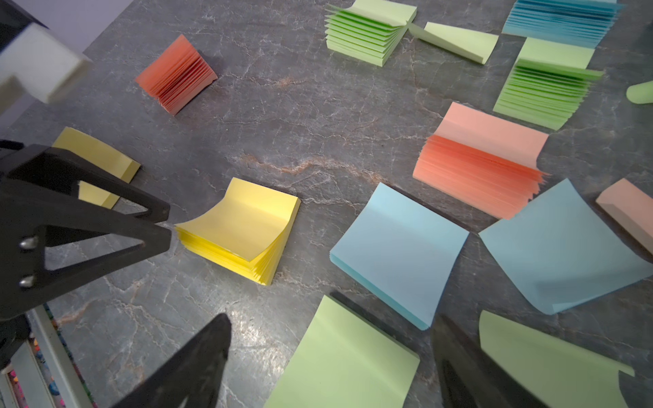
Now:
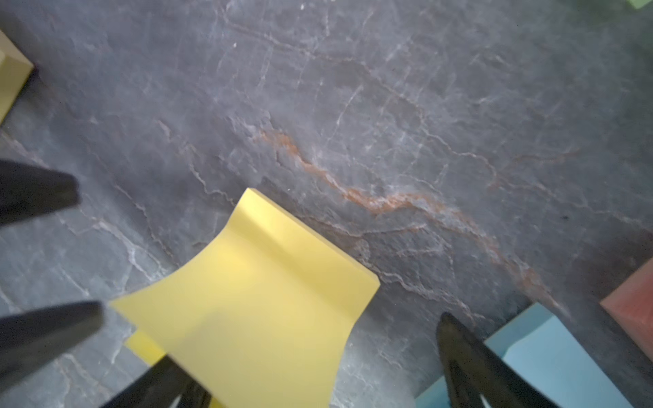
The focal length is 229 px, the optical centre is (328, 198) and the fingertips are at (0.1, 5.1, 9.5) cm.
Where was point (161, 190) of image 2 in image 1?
[194, 198]
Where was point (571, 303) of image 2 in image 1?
[399, 182]
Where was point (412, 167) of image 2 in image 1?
[308, 149]
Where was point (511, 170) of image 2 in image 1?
[352, 135]
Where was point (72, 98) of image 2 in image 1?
[156, 172]
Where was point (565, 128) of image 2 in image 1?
[369, 113]
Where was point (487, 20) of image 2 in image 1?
[326, 88]
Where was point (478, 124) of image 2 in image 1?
[333, 123]
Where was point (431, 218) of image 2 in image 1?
[321, 167]
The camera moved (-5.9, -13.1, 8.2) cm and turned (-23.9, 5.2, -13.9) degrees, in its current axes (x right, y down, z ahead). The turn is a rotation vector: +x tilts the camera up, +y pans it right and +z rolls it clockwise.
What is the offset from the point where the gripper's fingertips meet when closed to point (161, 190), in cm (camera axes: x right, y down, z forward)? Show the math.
Match in image 1: (194, 198)
Lens distortion: small
Corrected for the turn = (194, 198) rotated by (23.9, -5.2, 13.9) degrees = (162, 50)
Shift in y = 50 - 190 = -140 px
Pixels from centre = 50 - 198 = -148 px
Depth = (focal length × move down - pixels from centre × move ahead) / shift = (229 × (-13.1) - (-148) × 8.2) / (-140) = (-2999.9 - (-1213.6)) / (-140) = -1786.3 / (-140) = 12.8 cm
Right of the camera = (x - centre x) × depth / focal length = (161 - 328) × 12.8 / 229 = -9.3 cm
Down from the camera = (y - centre y) × depth / focal length = (190 - 198) × 12.8 / 229 = -0.4 cm
Offset = (right, down, depth) - fingertips = (-9.3, -0.4, 12.8) - (0.1, 5.1, 9.5) = (-9.4, -5.5, 3.3) cm
Between the fingers? no
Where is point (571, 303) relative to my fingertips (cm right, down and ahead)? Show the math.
Match in image 1: (399, 182)
Lens distortion: small
Corrected for the turn = (399, 182) rotated by (23.9, -5.2, 13.9) degrees = (397, 97)
Shift in y = 97 - 303 = -206 px
Pixels from centre = 97 - 198 = -101 px
Depth = (focal length × move down - pixels from centre × move ahead) / shift = (229 × (-13.1) - (-101) × 8.2) / (-206) = (-2999.9 - (-828.2)) / (-206) = -2171.7 / (-206) = 10.5 cm
Right of the camera ≈ 11.2 cm
Down from the camera ≈ 4.5 cm
Offset = (right, down, depth) - fingertips = (11.2, 4.5, 10.5) - (0.1, 5.1, 9.5) = (11.1, -0.6, 1.0) cm
Between the fingers? no
